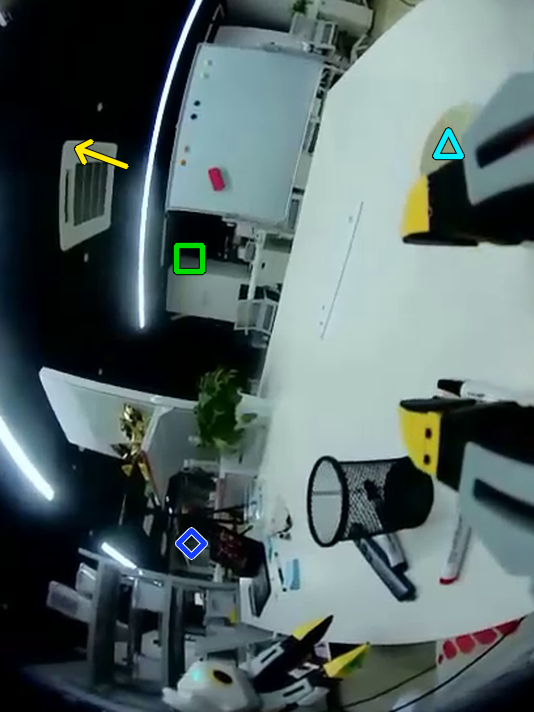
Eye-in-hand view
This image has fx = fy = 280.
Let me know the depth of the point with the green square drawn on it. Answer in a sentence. It's roughly 5.77 metres from the lens.
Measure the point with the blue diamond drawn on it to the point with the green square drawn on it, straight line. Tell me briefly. Roughly 6.95 metres in a straight line.
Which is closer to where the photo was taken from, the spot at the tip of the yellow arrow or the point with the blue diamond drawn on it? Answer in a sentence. The nearer one is the spot at the tip of the yellow arrow.
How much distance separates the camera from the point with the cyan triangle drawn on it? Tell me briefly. 0.09 metres from the camera.
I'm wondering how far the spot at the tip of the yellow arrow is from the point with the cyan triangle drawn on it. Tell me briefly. Looks like 2.58 metres.
